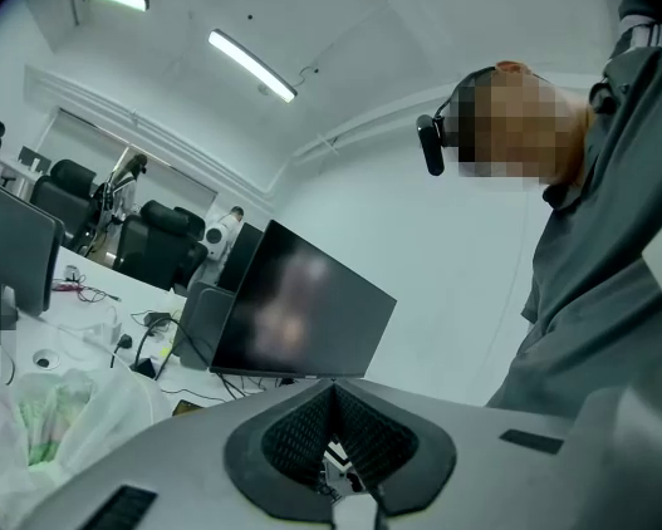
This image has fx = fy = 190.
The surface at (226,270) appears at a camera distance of 21.4 inches.
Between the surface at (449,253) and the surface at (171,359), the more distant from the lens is the surface at (449,253).
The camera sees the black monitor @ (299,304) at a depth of 18.0 inches.
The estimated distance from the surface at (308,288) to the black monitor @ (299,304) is 1.8 inches.
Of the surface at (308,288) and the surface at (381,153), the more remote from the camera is the surface at (381,153).
